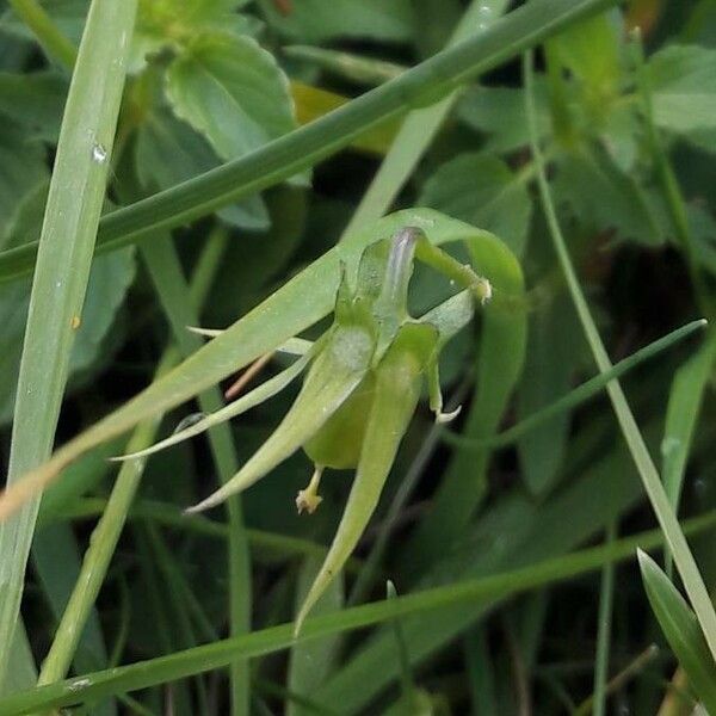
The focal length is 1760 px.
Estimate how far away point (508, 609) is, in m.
0.105
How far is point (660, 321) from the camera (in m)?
0.116
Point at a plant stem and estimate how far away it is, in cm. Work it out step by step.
Pixel: (113, 510)
Edge pixels: (49, 681), (214, 241)
Apparent size = √((214 − 49)² + (681 − 241)²) = 470 px
Physical size ≈ 2.3 cm
Depth = focal length × physical size / apparent size = 1760 × 2.3 / 470 = 8.6 cm
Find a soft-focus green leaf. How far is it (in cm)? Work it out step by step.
Pixel: (544, 392)
Edge pixels: (537, 494), (556, 298)
Apparent size = √((556 − 537)² + (494 − 298)²) = 197 px
Physical size ≈ 1.2 cm
Depth = focal length × physical size / apparent size = 1760 × 1.2 / 197 = 10.7 cm
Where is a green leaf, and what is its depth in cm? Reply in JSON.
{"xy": [315, 650], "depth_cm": 9.7}
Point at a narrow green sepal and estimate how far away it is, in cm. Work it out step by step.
Pixel: (378, 444)
Edge pixels: (297, 633), (424, 325)
Apparent size = √((424 − 297)² + (633 − 325)²) = 333 px
Physical size ≈ 1.3 cm
Depth = focal length × physical size / apparent size = 1760 × 1.3 / 333 = 6.9 cm
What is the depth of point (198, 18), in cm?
9.4
